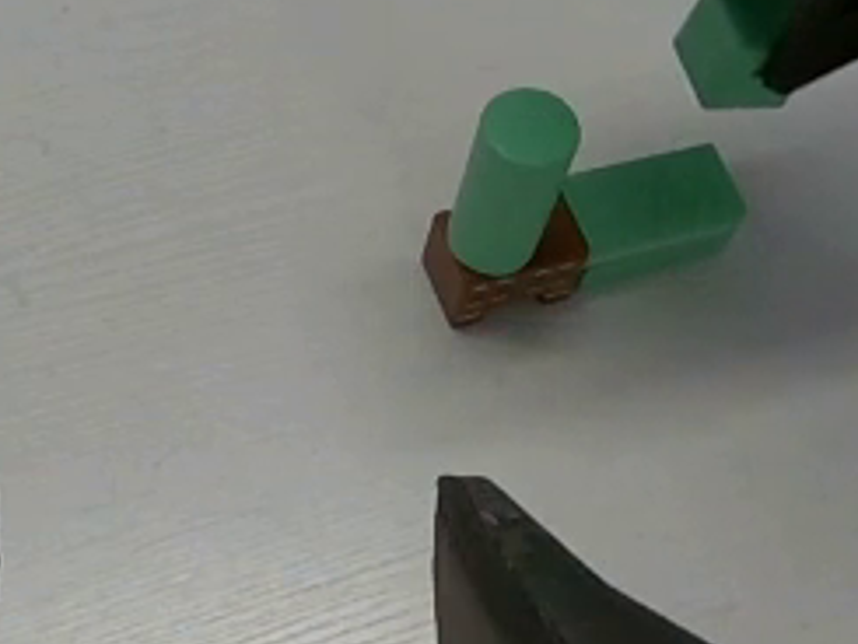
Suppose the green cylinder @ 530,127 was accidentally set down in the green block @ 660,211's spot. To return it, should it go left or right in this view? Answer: left
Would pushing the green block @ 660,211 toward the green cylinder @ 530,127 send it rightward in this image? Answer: no
